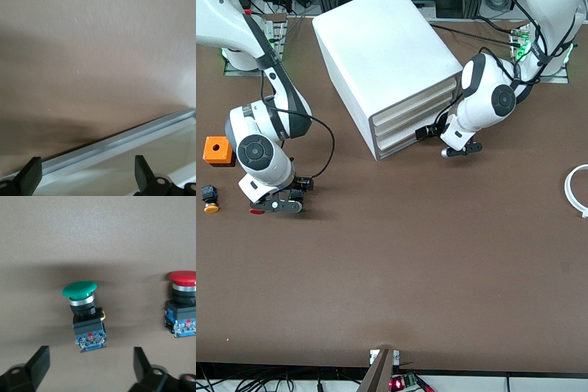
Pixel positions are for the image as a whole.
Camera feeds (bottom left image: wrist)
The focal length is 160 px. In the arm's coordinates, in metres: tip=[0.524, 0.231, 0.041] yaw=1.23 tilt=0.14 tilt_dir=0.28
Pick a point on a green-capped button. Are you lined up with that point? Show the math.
Green-capped button: pixel (84, 314)
Where the gripper would land: (92, 341)
Offset right in the picture ≈ -0.008 m
Offset up in the picture ≈ 0.032 m
Picture right, in the arm's axes = (cos(yaw), sin(yaw)) = (cos(1.23), sin(1.23)) = (0.334, 0.942)
Picture up, in the arm's axes = (-sin(yaw), cos(yaw)) = (-0.942, 0.334)
Move = offset right × picture right + offset up × picture up = -0.008 × (0.334, 0.942) + 0.032 × (-0.942, 0.334) = (-0.033, 0.003) m
Goal = tip + move = (0.524, 0.231) + (-0.033, 0.003) = (0.491, 0.234) m
Distance to move = √((-0.033)² + 0.003²) = 0.033 m
Lined up (within 0.02 m)? 0.033 ≥ 0.02, so no
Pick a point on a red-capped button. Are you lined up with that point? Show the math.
Red-capped button: pixel (185, 304)
Where the gripper would land: (92, 341)
Offset right in the picture ≈ 0.112 m
Offset up in the picture ≈ 0.041 m
Picture right, in the arm's axes = (cos(yaw), sin(yaw)) = (cos(1.23), sin(1.23)) = (0.334, 0.942)
Picture up, in the arm's axes = (-sin(yaw), cos(yaw)) = (-0.942, 0.334)
Move = offset right × picture right + offset up × picture up = 0.112 × (0.334, 0.942) + 0.041 × (-0.942, 0.334) = (-0.001, 0.119) m
Goal = tip + move = (0.524, 0.231) + (-0.001, 0.119) = (0.523, 0.350) m
Distance to move = √((-0.001)² + 0.119²) = 0.119 m
Lined up (within 0.02 m)? 0.119 ≥ 0.02, so no
